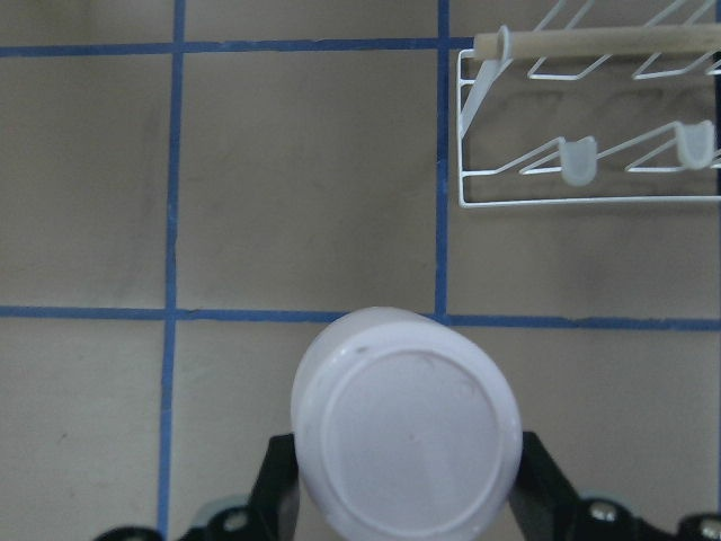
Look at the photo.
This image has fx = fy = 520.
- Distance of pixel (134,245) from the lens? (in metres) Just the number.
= 0.469
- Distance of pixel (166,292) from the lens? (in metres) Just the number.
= 0.466
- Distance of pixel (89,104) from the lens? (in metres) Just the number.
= 0.475
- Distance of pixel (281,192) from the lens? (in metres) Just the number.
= 0.462
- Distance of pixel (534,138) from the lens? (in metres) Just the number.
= 0.448
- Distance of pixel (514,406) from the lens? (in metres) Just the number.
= 0.141
